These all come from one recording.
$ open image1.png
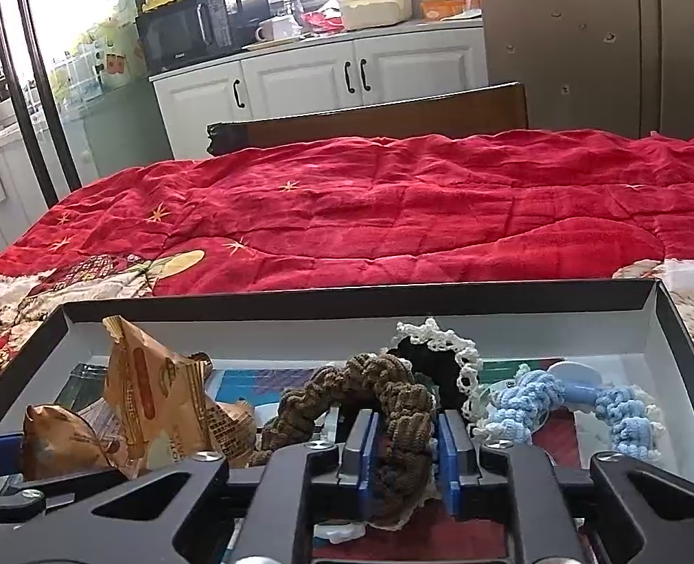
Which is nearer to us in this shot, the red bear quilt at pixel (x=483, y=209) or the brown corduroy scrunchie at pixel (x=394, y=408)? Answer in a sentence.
That would be the brown corduroy scrunchie.

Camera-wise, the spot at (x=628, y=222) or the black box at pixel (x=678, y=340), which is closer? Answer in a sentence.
The black box at pixel (x=678, y=340) is the nearer one.

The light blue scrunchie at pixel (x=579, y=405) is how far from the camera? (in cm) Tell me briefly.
Looks like 16.6 cm.

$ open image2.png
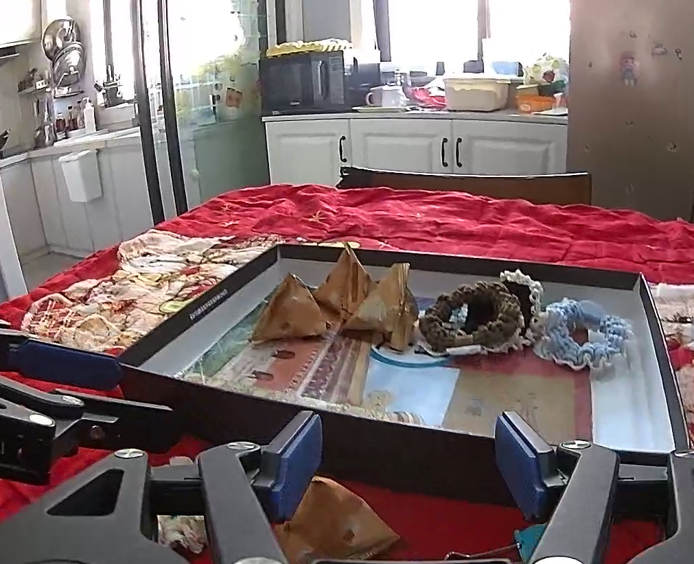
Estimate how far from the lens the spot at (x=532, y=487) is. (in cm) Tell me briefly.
Close to 8.7 cm.

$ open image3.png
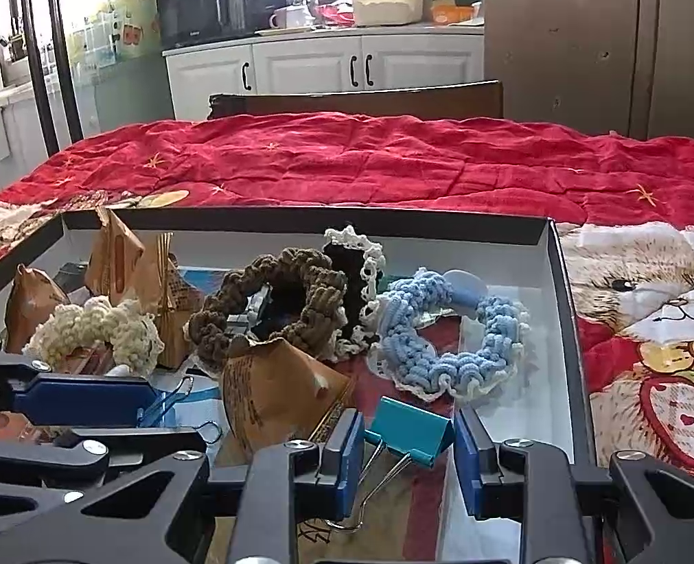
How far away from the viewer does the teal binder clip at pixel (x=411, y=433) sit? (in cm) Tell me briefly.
Close to 14.7 cm.

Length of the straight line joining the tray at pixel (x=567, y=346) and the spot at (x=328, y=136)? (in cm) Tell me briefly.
Close to 38.0 cm.

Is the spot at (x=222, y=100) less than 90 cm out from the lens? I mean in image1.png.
no

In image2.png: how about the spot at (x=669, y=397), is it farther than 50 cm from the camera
no

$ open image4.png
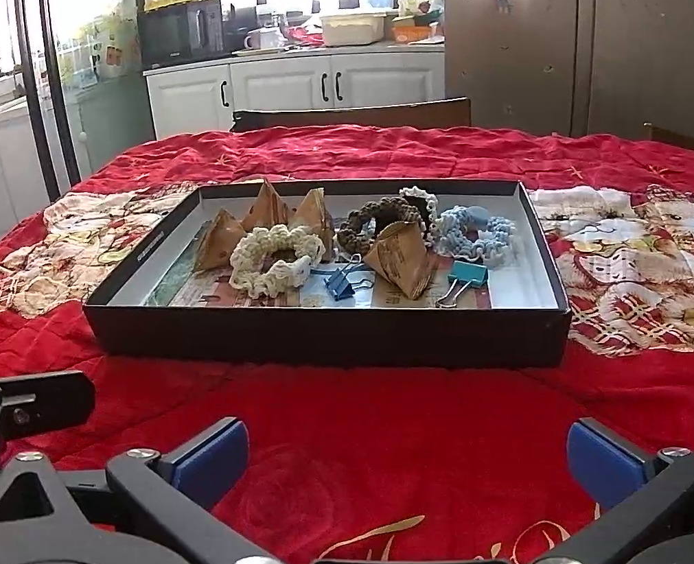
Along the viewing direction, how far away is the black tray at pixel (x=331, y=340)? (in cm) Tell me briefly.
Approximately 30.1 cm.

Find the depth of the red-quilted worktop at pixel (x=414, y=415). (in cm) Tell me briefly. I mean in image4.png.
26.9 cm, roughly.

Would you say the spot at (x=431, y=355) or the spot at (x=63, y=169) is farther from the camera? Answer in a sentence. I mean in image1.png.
The farther one is the spot at (x=63, y=169).

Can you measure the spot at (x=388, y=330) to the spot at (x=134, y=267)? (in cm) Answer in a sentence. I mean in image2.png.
I get 36.3 cm.

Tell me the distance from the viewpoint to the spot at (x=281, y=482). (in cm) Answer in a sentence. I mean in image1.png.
It's roughly 7.9 cm from the lens.

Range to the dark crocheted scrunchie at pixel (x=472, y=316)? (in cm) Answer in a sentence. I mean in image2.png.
It's roughly 35.1 cm from the lens.

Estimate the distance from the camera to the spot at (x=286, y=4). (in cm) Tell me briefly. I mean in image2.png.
Roughly 233.4 cm.

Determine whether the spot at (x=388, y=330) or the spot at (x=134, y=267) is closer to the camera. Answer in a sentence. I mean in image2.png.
The spot at (x=388, y=330) is closest.

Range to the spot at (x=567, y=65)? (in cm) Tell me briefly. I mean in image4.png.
About 130.9 cm from the camera.

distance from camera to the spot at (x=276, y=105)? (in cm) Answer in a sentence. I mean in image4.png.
I'd say 200.2 cm.

